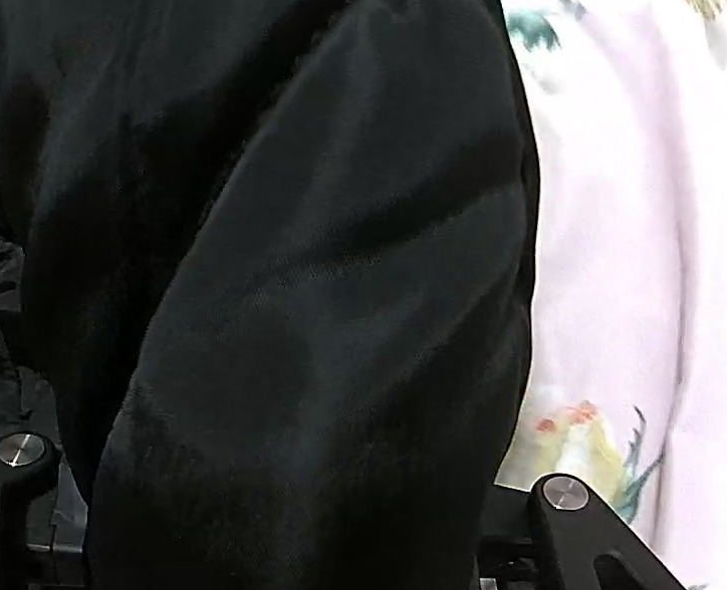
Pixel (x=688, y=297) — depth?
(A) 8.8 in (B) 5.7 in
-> (A) 8.8 in
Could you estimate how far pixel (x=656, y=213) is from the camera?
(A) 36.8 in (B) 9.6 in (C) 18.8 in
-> (B) 9.6 in
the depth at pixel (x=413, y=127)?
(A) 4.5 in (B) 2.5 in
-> (B) 2.5 in
